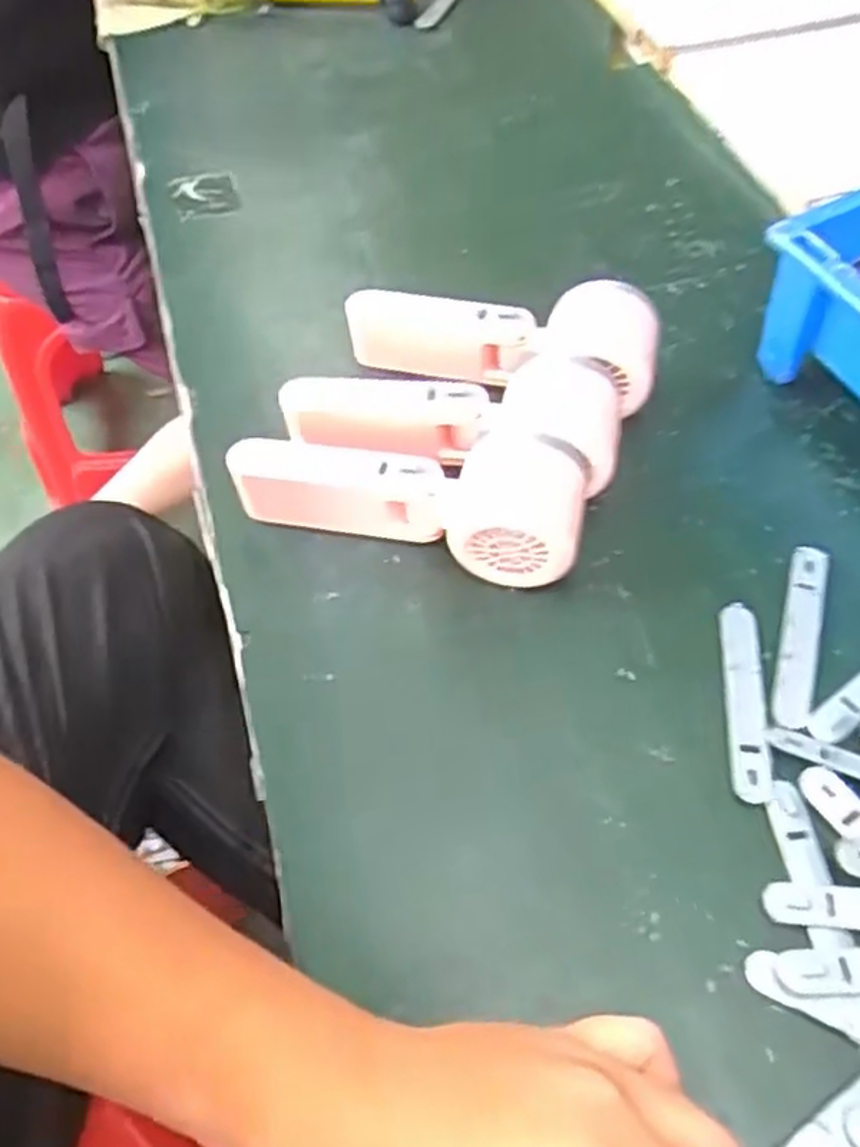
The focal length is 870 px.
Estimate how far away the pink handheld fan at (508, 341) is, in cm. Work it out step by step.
Opposite edges: (346, 298), (657, 359)
Actual size: about 17.1 cm
Size in the image = sqrt((657 - 346)^2 + (359 - 298)^2) = 317 px
Distance = focal length * actual size / size in the image = 870 * 17.1 / 317 = 46.9 cm
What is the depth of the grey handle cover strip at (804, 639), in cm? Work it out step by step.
Opposite edges: (812, 548), (788, 728)
Actual size: about 8.2 cm
Size in the image = sqrt((812 - 788)^2 + (728 - 548)^2) = 182 px
Distance = focal length * actual size / size in the image = 870 * 8.2 / 182 = 39.2 cm
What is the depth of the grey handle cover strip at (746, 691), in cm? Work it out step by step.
Opposite edges: (735, 603), (754, 805)
Actual size: about 8.8 cm
Size in the image = sqrt((754 - 735)^2 + (805 - 603)^2) = 203 px
Distance = focal length * actual size / size in the image = 870 * 8.8 / 203 = 37.7 cm
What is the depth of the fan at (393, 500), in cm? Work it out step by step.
Opposite edges: (229, 475), (583, 521)
Actual size: about 17.0 cm
Size in the image = sqrt((583 - 229)^2 + (521 - 475)^2) = 357 px
Distance = focal length * actual size / size in the image = 870 * 17.0 / 357 = 41.4 cm
